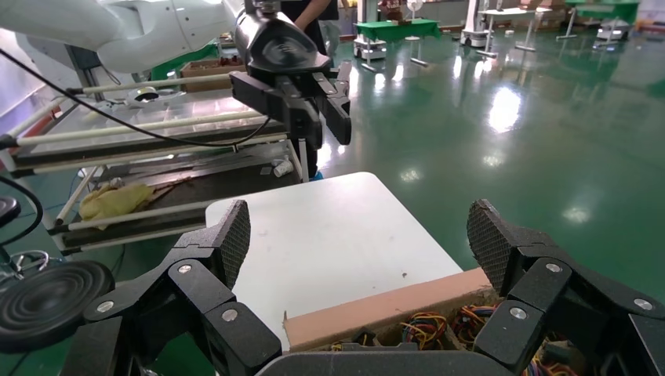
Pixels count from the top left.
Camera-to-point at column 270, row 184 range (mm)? Roughly 1653 millimetres
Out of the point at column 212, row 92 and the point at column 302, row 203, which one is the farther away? The point at column 212, row 92
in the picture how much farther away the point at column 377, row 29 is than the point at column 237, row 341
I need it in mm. Roughly 4544 millimetres
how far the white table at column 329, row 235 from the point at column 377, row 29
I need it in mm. Roughly 4449 millimetres
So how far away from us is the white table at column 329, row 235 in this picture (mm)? Roughly 867 millimetres
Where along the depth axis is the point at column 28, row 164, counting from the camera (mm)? Roughly 1232 millimetres
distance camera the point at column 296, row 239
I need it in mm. Roughly 862 millimetres
